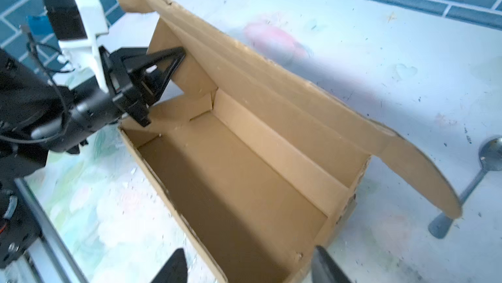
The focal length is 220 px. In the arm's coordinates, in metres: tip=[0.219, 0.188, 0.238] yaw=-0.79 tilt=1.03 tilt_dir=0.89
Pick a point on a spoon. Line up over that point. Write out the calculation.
Spoon: at (483, 171)
Going straight down, the gripper lands at: (275, 271)
Error right in the picture ≈ 0.283 m
Error up in the picture ≈ 0.104 m
Picture right, in the arm's axes = (cos(yaw), sin(yaw)) = (cos(-0.79), sin(-0.79)) = (0.704, -0.710)
Picture up, in the arm's axes = (-sin(yaw), cos(yaw)) = (0.710, 0.704)
Move = error right × picture right + error up × picture up = 0.283 × (0.704, -0.710) + 0.104 × (0.710, 0.704) = (0.273, -0.128) m
Target = tip + move = (0.219, 0.188) + (0.273, -0.128) = (0.492, 0.060) m
Distance to move = √(0.273² + (-0.128)²) = 0.302 m
Lined up before moving (within 0.02 m)? 0.302 ≥ 0.02, so no
